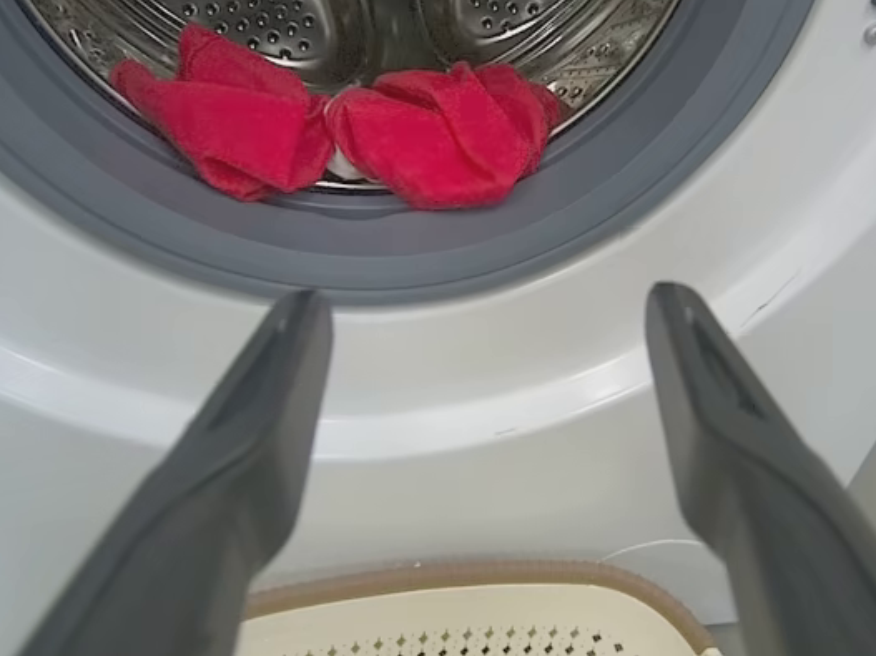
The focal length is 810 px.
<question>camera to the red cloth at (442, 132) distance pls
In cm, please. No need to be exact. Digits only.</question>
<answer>38</answer>
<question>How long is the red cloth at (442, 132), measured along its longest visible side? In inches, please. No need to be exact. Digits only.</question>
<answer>4</answer>
